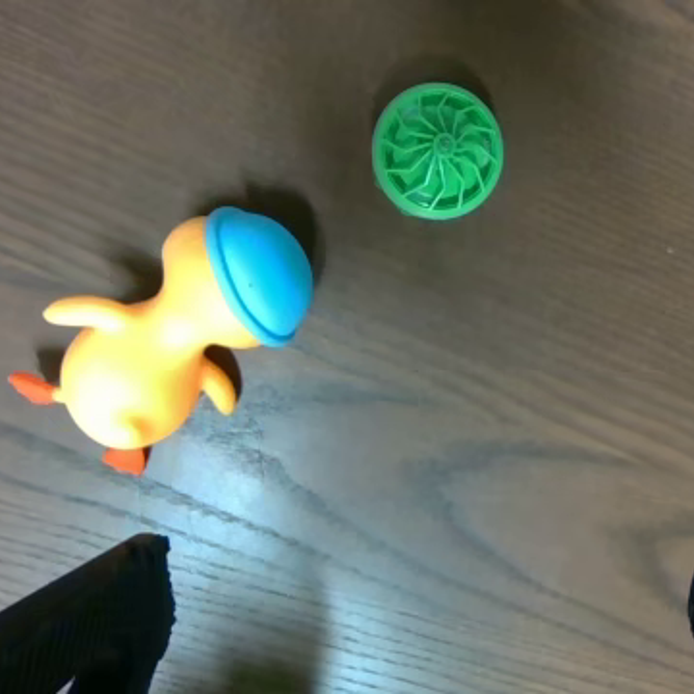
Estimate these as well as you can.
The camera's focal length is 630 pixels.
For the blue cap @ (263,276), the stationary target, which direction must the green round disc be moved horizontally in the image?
Left
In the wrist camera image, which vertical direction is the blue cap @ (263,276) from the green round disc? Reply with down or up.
Down
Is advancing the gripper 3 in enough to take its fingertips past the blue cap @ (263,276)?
No
